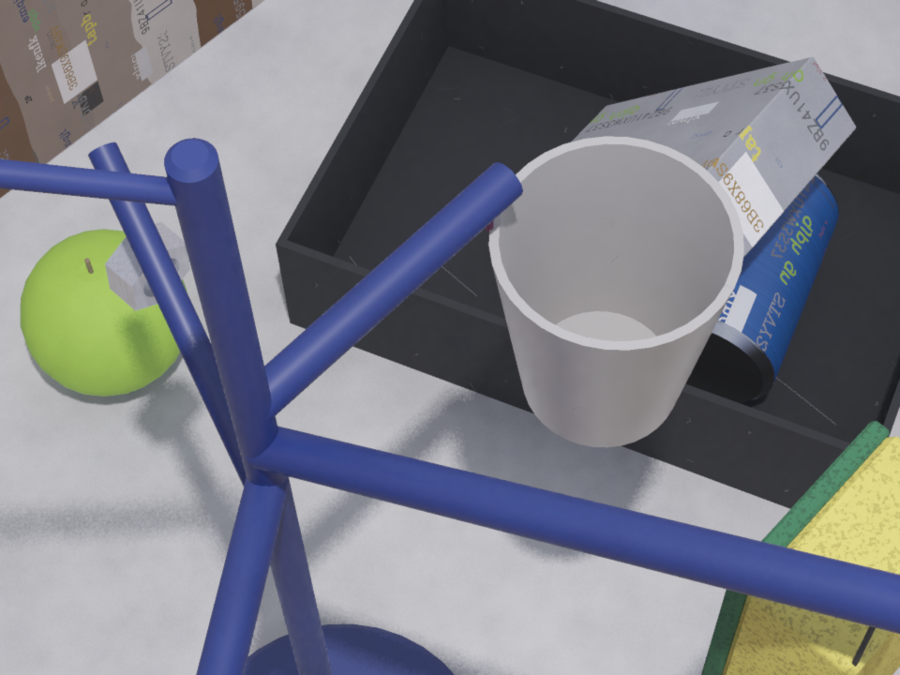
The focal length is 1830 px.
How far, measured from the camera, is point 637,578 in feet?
2.85

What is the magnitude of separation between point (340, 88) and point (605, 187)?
44.5 cm

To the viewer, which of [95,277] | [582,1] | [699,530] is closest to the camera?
[699,530]

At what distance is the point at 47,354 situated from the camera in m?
0.88

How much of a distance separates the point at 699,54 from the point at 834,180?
104 mm

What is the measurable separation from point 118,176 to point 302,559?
8.72 inches

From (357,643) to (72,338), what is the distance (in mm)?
197

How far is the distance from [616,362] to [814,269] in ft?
1.21

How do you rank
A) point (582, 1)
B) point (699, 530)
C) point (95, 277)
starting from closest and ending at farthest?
1. point (699, 530)
2. point (95, 277)
3. point (582, 1)

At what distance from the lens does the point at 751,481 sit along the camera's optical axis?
2.885ft

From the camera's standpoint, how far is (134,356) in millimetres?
875

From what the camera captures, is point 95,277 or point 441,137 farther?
point 441,137

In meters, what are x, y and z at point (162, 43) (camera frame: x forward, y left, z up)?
(1.432, 0.225, 0.230)

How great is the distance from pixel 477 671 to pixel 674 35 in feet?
1.11

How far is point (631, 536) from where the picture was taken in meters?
0.47

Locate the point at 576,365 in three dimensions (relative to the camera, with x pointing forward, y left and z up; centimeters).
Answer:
(56.2, -3.9, -0.8)

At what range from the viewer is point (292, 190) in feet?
3.23

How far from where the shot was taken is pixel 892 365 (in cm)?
92.1

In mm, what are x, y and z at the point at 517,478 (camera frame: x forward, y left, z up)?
(897, -33, -69)

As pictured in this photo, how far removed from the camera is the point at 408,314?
88.3 centimetres

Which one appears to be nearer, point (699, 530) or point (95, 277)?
point (699, 530)

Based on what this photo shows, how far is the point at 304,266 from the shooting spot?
88.6cm

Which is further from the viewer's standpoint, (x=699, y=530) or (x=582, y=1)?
(x=582, y=1)
